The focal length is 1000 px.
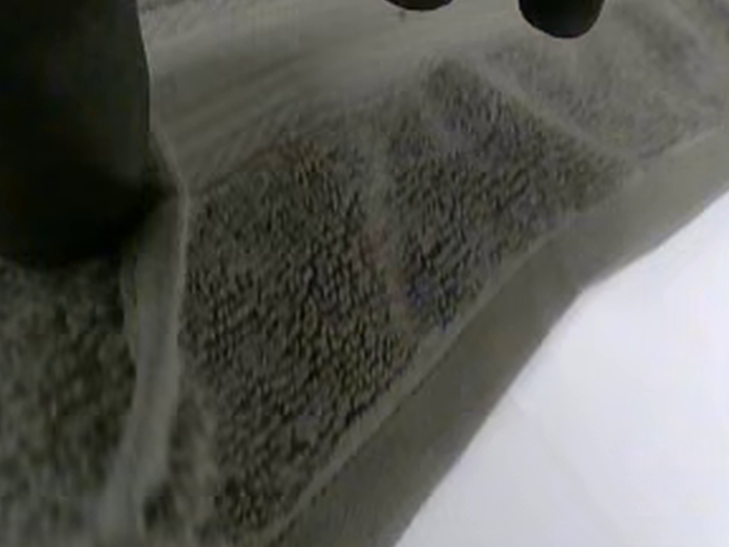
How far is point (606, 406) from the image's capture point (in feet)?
0.713

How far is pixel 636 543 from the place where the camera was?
0.204 m

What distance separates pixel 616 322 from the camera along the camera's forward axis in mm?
233

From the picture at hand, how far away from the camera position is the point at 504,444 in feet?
0.636

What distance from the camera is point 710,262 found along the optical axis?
0.891 ft

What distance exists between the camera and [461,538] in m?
0.178
